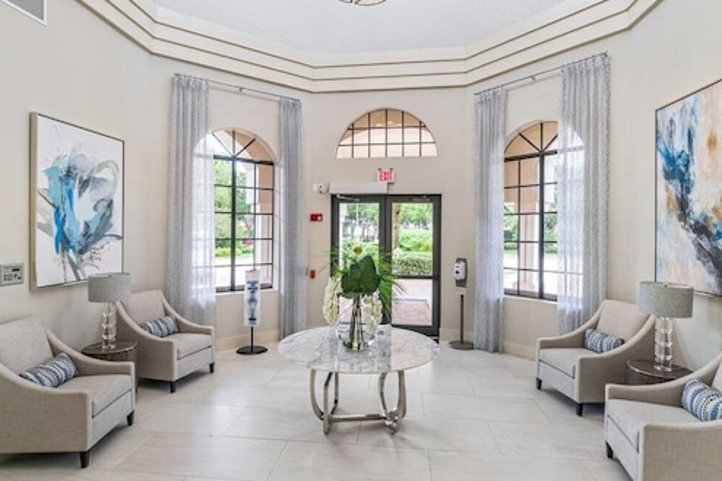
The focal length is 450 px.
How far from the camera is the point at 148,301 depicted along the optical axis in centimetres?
537

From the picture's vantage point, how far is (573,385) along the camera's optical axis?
14.6 ft

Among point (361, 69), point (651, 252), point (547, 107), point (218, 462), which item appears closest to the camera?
point (218, 462)

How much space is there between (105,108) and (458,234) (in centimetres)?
499

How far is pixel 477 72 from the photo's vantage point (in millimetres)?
6640

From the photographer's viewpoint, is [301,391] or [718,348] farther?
[301,391]

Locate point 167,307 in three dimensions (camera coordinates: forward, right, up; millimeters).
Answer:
(5621, -2409, -827)

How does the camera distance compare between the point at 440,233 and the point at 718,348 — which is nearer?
the point at 718,348

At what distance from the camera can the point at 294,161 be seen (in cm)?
686

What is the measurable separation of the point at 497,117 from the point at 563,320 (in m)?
2.88

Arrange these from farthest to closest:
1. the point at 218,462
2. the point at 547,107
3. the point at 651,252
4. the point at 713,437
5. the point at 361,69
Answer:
the point at 361,69, the point at 547,107, the point at 651,252, the point at 218,462, the point at 713,437

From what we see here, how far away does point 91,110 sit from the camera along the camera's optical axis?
4686mm

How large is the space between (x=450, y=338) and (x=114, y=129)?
5.41 m

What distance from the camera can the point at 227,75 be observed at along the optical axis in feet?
20.7

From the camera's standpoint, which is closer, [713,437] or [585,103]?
[713,437]

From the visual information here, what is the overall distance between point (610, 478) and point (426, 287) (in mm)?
4144

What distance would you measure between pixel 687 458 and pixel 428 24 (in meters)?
6.38

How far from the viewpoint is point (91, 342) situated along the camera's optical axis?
4836 millimetres

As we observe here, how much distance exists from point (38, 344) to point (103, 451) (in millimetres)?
1053

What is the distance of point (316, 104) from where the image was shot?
717 cm

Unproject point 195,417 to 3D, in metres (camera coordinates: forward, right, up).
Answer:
(4.26, -1.54, -1.63)

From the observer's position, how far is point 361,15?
7103 millimetres

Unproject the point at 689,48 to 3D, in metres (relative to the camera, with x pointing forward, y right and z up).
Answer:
(4.00, 2.93, 1.71)
